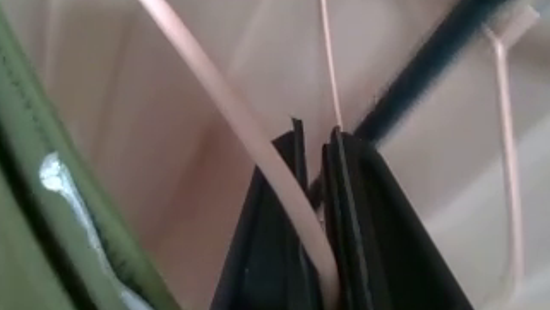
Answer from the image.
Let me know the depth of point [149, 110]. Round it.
Somewhere near 60 cm.
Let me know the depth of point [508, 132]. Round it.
Somewhere near 55 cm.
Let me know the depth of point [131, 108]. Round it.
Somewhere near 60 cm.
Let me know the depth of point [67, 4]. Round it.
Somewhere near 51 cm.
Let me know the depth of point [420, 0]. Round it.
Somewhere near 46 cm.
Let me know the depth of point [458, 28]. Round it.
Somewhere near 27 cm.
